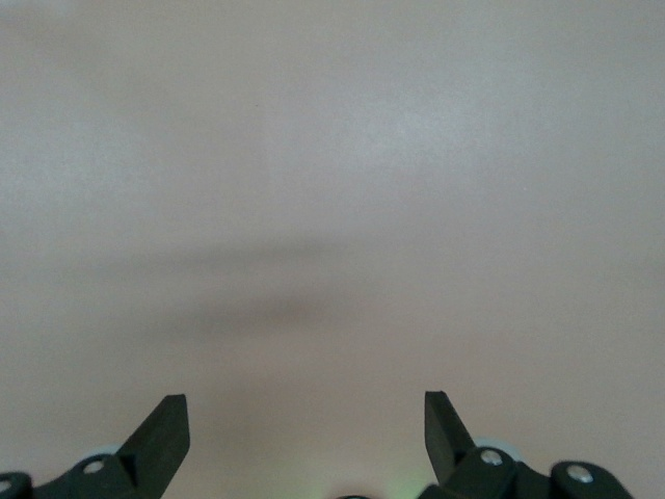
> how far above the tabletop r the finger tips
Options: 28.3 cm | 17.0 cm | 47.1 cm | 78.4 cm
47.1 cm
